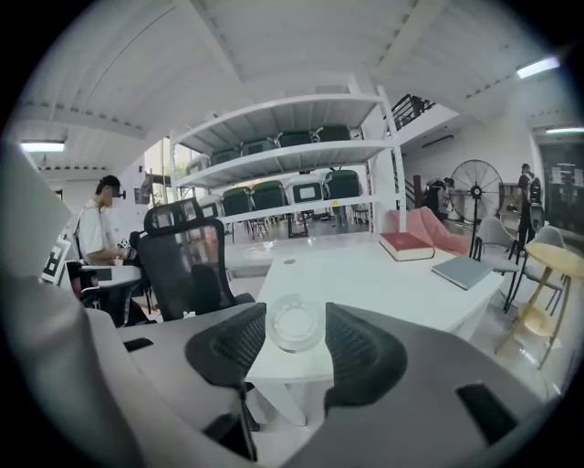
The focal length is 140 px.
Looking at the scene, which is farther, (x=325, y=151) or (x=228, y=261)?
(x=228, y=261)

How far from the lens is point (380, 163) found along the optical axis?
139.0cm

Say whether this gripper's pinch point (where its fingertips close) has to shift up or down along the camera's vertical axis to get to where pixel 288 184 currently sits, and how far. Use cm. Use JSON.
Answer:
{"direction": "up", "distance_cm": 51.1}

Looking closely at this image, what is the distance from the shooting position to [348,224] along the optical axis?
16.250ft

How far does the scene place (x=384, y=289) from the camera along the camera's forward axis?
378 mm

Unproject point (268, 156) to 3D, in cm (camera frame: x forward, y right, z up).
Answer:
(98.9, -19.1, 62.4)

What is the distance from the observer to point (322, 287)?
1.486ft

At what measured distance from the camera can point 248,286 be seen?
69.33 inches

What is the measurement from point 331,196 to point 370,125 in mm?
1238

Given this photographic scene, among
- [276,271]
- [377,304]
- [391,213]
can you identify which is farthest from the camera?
[391,213]

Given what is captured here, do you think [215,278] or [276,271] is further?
[215,278]

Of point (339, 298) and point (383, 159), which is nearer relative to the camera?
point (339, 298)

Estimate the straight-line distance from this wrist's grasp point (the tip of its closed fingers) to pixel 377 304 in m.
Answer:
0.349

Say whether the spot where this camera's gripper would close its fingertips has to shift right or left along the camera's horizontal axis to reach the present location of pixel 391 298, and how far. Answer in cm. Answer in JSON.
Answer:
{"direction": "right", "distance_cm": 28.9}

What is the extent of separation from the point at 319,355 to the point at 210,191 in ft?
6.730

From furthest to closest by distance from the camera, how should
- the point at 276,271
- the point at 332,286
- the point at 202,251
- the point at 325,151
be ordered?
the point at 325,151, the point at 202,251, the point at 276,271, the point at 332,286

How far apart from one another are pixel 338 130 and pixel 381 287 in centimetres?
126.4

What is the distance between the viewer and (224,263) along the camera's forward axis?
75.2cm

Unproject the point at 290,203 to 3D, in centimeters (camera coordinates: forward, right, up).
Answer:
(119.6, -2.3, 29.1)

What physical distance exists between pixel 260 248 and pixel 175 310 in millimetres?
1081

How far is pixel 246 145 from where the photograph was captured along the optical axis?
3.547 ft

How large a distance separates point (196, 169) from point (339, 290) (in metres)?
1.608

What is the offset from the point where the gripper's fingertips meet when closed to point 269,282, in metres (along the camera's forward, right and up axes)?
(0.420, -0.086, -0.129)

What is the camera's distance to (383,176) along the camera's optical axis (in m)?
1.433

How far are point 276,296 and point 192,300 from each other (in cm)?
61.9

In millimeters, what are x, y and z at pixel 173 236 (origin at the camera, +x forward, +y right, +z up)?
(665, -698, 2)

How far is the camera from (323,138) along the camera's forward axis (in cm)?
103.2
